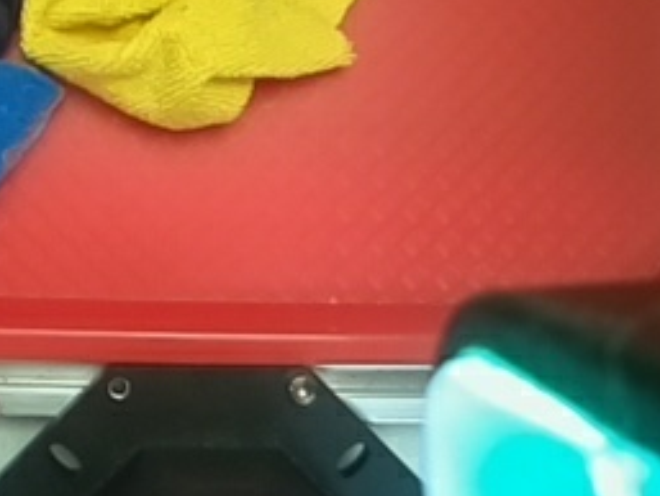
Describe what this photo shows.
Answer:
A crumpled yellow cloth lies on a red textured surface, with part of a blue object at the left edge. Below the red surface's raised edge are a pale metal rail and a black part with screws. A blurry dark object with a bright turquoise face fills the lower right corner.
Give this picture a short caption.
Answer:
Wrist camera view over a red surface
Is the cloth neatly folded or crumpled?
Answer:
Crumpled
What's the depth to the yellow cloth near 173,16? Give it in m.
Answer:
Approximately 0.277 meters.
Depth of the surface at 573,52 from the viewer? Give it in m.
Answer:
Approximately 0.328 meters.
